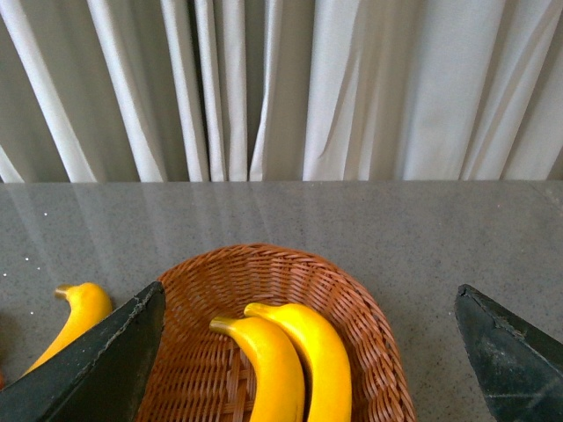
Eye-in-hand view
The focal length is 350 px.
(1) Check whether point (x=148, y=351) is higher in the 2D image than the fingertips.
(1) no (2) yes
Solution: 1
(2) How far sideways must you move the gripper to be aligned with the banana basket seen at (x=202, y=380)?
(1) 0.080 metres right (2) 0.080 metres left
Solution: 2
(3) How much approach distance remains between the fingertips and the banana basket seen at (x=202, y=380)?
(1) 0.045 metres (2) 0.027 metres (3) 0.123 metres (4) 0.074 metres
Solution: 3
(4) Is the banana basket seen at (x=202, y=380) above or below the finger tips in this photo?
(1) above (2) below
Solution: 2
